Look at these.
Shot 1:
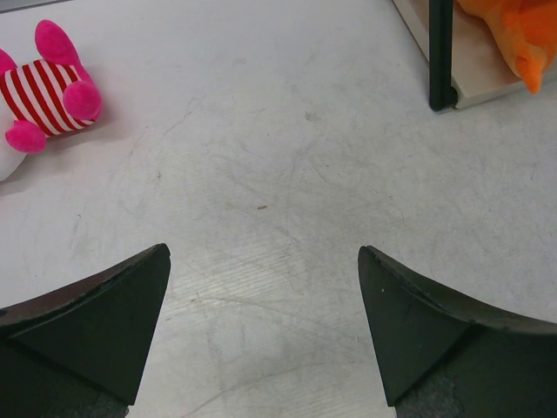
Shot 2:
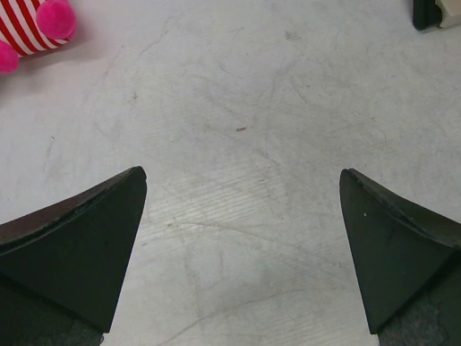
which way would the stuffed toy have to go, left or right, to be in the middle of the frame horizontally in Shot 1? right
